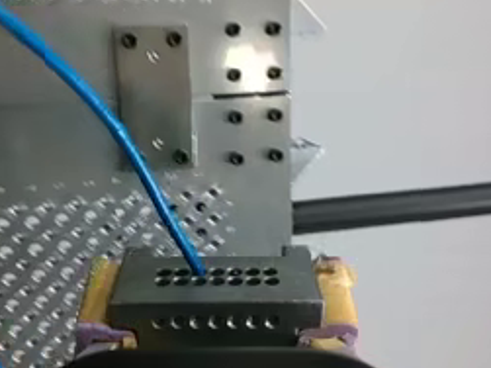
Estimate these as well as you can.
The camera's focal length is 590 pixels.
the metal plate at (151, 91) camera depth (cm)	40.2
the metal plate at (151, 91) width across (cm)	4.9
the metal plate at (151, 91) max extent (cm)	9.7
